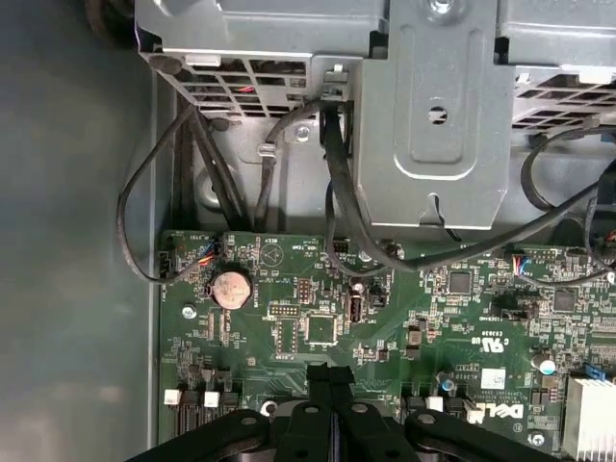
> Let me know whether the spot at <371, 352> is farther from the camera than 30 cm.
No
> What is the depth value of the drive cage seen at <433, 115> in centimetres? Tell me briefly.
Around 12.2 cm.
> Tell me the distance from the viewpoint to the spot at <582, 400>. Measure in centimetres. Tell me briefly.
Around 20.2 cm.
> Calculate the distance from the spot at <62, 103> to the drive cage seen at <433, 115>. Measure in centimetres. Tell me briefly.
Close to 12.3 cm.
